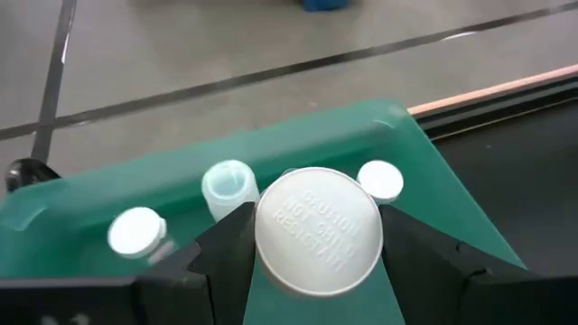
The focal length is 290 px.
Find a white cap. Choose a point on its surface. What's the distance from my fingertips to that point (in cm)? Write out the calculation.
Where the fingertips would meet: at (318, 216), depth ≈ 11.0 cm
White cap: at (318, 220), depth ≈ 10.0 cm
Ahead = object depth - fingertip depth = 10.0 - 11.0 = -1.0 cm
Right of the fingertips ≈ -0.1 cm
Down from the fingertips ≈ 0.0 cm
Total distance = √(ahead² + right² + down²) = √((-1.0)² + (-0.1)² + 0.0²) = 1.0 cm
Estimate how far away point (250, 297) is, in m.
0.19
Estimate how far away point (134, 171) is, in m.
0.17
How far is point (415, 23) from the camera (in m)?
1.79
